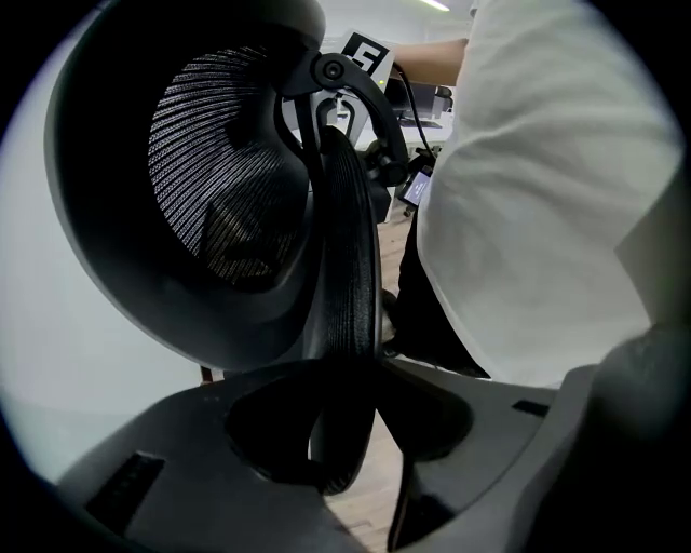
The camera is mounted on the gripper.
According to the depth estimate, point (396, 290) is 1.33 m from the camera.
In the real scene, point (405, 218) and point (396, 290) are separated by 0.90 m, point to point.
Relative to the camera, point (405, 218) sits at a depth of 1.73 m.
